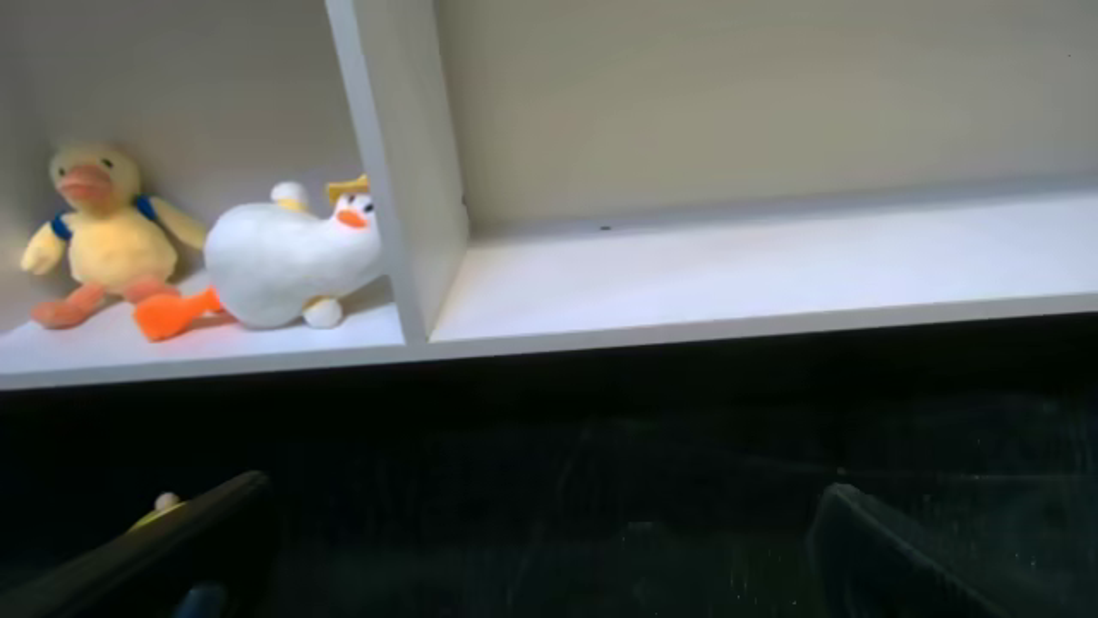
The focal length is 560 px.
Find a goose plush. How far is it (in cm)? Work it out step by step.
Location: (283, 263)
Opposite edges: (251, 204), (261, 327)
Size in pixels = √((261 - 251)² + (327 - 204)²) = 123 px
Real size ≈ 7.5 cm
Depth = focal length × real size / size in pixels = 560 × 7.5 / 123 = 34.1 cm
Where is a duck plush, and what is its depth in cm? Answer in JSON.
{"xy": [95, 213], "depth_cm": 39.7}
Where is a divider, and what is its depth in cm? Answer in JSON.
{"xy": [404, 163], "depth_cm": 30.7}
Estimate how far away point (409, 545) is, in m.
0.299
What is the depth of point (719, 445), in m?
0.342
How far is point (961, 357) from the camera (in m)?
0.384
